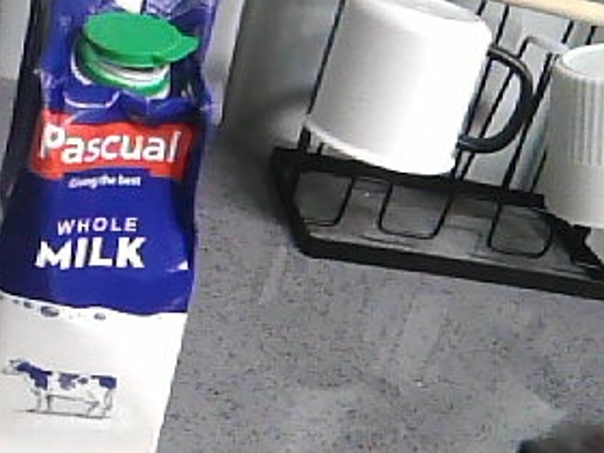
Camera-to-spot at pixel x=531, y=344 range, in millimetres? Digits only. Answer: 639
Am I right that the spot at pixel x=508, y=33 is closer to the camera than the spot at pixel x=456, y=363, or not? Reply YES or NO. Answer: NO
I need to know which is nearer the camera, the spot at pixel x=292, y=145 or the spot at pixel x=285, y=374. Answer: spot at pixel x=285, y=374
For this image, determine the depth of the spot at pixel x=255, y=365. In millimetres, please. Digits only. Answer: 538
If I'm looking through this camera, how far away is the spot at pixel x=428, y=348, in millimetres? Digits only. Answer: 600
